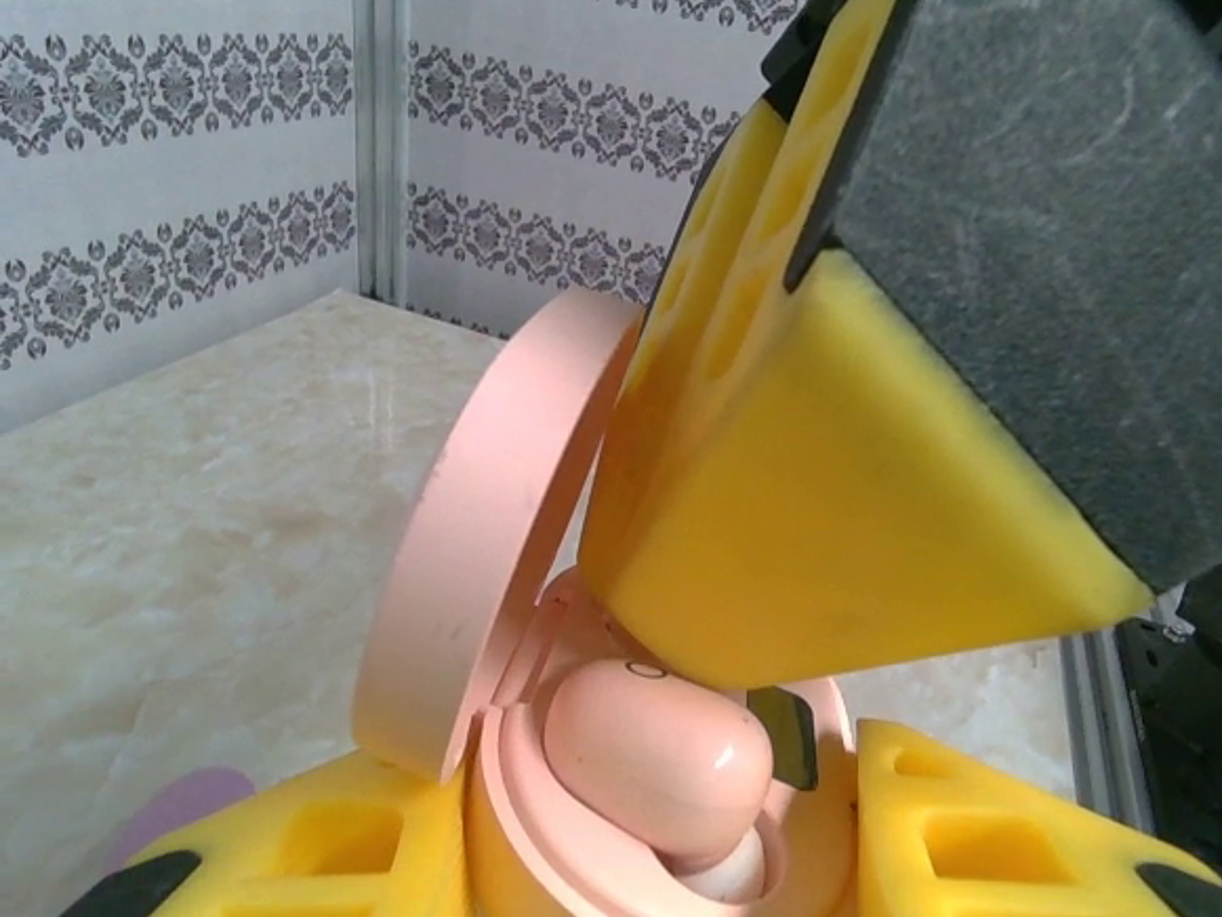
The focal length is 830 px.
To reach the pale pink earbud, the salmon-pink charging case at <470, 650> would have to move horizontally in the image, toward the right.
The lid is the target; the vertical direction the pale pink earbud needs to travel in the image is up.
